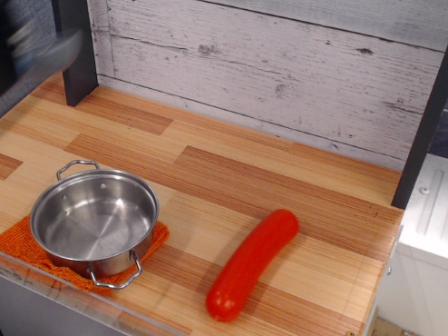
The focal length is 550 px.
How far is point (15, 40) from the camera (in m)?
0.273
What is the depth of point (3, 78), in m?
0.314
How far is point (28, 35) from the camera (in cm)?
27.9
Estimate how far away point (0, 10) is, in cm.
26.4
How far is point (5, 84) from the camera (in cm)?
31.7
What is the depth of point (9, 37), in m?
0.274
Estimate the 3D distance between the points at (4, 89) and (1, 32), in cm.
4.5
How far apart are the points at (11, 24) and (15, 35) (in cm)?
0.6
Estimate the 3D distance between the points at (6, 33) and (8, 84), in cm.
5.2
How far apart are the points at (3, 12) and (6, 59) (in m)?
0.050
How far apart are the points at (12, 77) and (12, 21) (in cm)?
5.4
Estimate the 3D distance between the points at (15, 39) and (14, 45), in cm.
0.5
